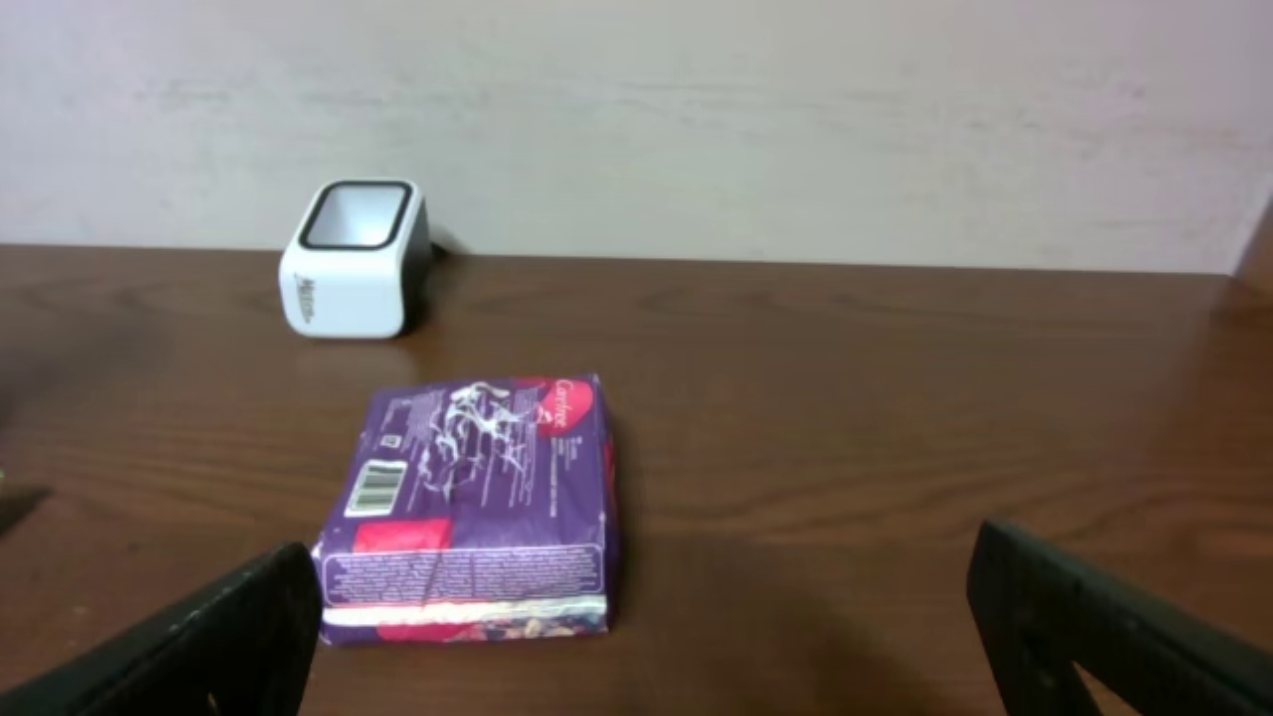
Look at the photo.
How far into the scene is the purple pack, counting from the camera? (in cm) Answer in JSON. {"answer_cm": 24.2}
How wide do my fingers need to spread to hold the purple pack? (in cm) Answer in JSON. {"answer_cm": 11.2}
